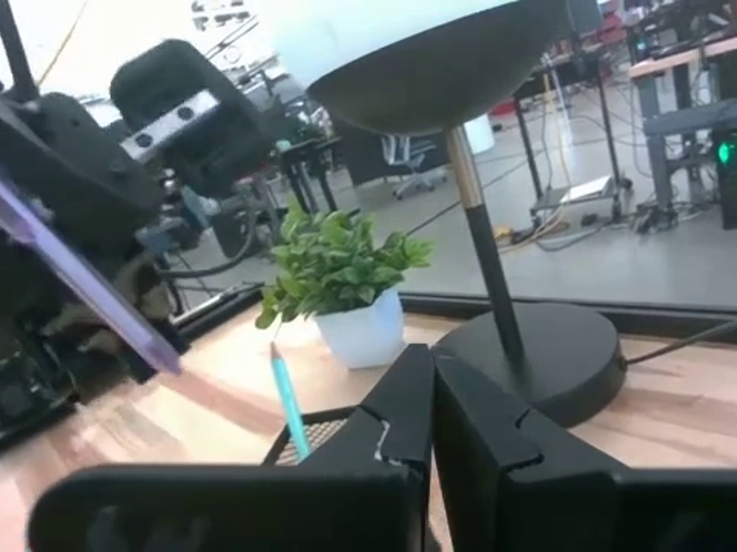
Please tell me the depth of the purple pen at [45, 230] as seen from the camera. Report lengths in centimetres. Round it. about 15 cm
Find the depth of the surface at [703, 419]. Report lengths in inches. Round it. about 12 in
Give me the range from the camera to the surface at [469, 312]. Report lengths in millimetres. about 526 mm
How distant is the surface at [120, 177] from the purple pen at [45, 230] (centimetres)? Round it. about 4 cm
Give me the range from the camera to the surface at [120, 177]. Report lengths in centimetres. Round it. about 18 cm
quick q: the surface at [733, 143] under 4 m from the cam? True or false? true
